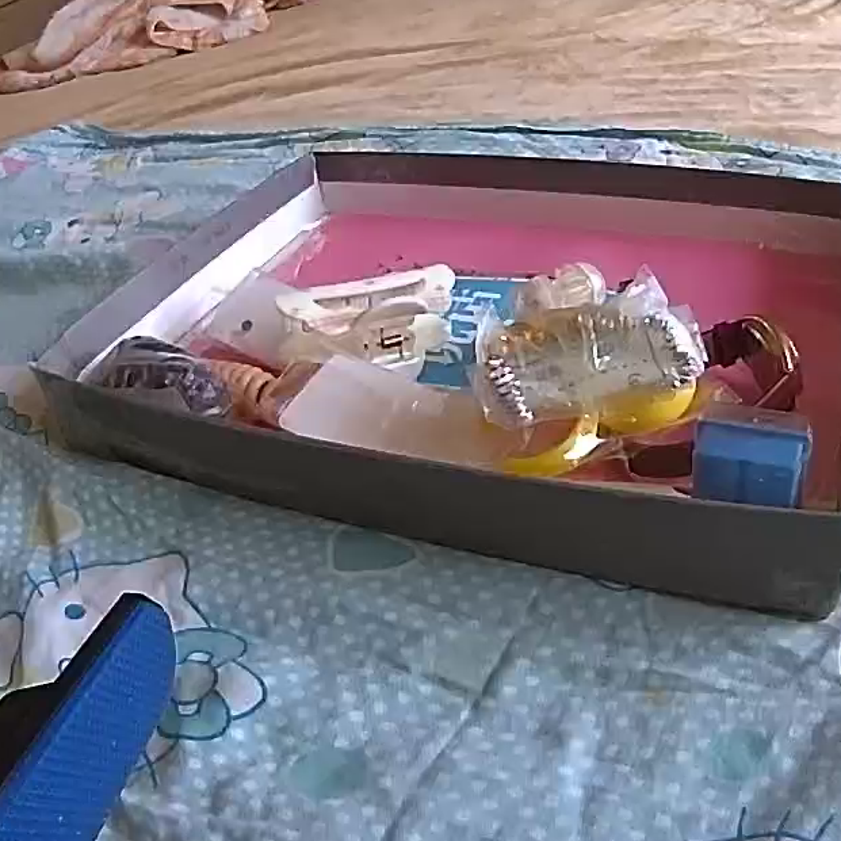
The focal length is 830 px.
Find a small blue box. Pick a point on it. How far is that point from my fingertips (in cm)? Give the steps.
Where the fingertips would meet: at (514, 604), depth: about 12.9 cm
Small blue box: at (752, 454), depth: about 21.2 cm
Forward = object depth - fingertip depth = 21.2 - 12.9 = 8.3 cm
Right of the fingertips: about 6.3 cm
Down from the fingertips: about -1.6 cm
Total distance = sqrt(forward^2 + right^2 + down^2) = sqrt(8.3^2 + 6.3^2 + (-1.6)^2) = 10.5 cm
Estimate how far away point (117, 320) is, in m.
0.34
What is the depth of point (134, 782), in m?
0.20
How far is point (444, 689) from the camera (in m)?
0.22
